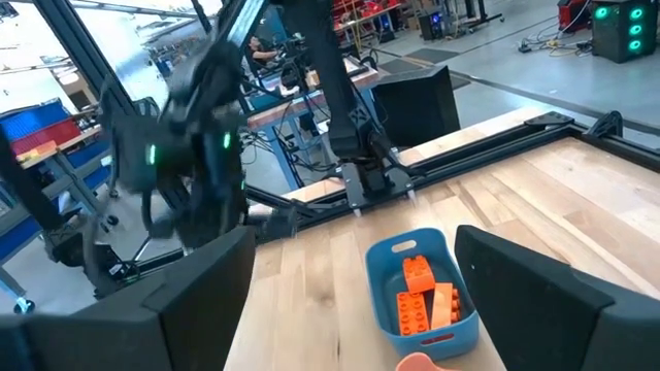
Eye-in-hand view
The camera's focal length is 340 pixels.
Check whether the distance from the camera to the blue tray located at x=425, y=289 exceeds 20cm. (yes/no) Yes.
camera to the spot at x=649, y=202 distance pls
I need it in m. 0.414m.
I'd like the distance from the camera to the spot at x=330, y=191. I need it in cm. 74.3cm.
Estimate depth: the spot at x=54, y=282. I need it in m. 2.875m.
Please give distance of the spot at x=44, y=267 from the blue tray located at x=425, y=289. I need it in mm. 4137mm.
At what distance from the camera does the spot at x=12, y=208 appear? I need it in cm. 263.7cm.
